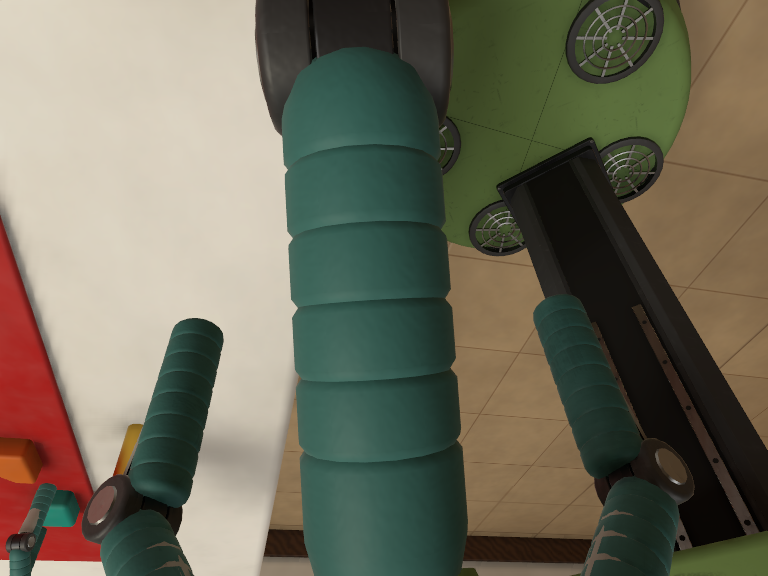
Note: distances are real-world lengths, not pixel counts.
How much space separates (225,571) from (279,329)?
0.634 m

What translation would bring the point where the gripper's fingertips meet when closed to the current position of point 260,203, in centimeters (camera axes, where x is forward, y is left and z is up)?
(24.2, 8.2, 4.6)

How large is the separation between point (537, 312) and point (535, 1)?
29.03 inches

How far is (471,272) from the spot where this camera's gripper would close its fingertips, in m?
1.334

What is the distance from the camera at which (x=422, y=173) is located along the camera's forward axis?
0.141 ft

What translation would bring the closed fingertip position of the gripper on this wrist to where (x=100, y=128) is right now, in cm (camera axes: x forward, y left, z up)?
(19.7, 16.9, 8.5)

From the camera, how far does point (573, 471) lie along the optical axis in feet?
7.666

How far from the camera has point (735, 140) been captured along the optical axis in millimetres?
1197

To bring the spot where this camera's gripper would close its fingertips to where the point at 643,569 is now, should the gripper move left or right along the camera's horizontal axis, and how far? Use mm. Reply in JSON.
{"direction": "right", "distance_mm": 48}

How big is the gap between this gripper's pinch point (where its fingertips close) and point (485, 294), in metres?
1.407

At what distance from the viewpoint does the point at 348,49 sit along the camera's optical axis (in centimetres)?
4.3

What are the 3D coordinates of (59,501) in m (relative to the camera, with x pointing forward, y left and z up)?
(0.635, 0.380, -0.250)

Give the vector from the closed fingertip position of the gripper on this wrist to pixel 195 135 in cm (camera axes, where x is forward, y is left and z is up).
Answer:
(20.3, 11.4, 8.2)

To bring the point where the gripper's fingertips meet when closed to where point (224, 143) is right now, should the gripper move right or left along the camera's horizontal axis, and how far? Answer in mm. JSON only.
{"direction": "left", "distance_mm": 97}

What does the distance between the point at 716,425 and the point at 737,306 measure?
1267 mm

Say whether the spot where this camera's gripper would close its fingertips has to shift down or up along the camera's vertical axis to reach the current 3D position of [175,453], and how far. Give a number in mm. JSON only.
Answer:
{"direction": "down", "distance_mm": 49}

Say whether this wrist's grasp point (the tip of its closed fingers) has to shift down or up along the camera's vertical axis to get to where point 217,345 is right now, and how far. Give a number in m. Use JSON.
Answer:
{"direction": "down", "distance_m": 0.027}

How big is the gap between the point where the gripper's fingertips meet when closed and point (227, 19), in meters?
0.219

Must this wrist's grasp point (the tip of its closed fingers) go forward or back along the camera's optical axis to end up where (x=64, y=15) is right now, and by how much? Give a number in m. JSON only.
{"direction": "forward", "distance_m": 0.151}

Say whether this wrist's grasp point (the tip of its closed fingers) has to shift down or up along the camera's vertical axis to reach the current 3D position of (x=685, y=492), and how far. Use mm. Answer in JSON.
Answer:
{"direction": "down", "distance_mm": 54}
